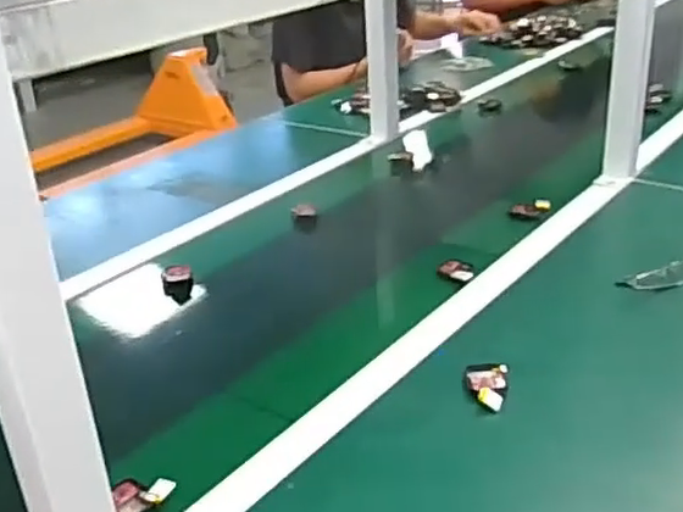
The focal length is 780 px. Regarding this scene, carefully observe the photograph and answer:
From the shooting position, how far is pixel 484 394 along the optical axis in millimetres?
715

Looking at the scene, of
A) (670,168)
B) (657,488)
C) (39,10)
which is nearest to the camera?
(39,10)

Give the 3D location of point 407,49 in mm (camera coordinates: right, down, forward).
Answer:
(151, -471, 1787)

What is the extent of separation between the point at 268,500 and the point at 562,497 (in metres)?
0.233

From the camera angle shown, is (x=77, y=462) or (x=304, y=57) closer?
(x=77, y=462)

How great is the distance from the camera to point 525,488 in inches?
25.02

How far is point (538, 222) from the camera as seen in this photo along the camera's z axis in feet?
3.474

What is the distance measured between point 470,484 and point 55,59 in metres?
0.447

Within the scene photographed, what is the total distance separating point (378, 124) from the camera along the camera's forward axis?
4.497ft

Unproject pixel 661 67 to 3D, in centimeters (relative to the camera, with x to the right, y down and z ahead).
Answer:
(104.6, -61.7, 259.7)

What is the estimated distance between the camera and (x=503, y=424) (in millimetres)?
704

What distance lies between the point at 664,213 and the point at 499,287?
0.317 m

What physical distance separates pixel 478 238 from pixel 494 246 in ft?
0.088

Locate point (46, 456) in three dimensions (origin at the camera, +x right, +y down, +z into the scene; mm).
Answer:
(-174, 118, 454)

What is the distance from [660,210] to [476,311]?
37.1 cm

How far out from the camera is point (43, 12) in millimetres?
430

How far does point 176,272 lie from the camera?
38.59 inches

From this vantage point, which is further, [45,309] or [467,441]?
[467,441]

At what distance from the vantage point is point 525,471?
65.8cm

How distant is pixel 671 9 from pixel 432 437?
7.715ft

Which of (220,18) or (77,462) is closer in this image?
(77,462)

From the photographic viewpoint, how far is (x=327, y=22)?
5.908ft

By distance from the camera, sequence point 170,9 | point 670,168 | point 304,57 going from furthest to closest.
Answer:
point 304,57 > point 670,168 > point 170,9
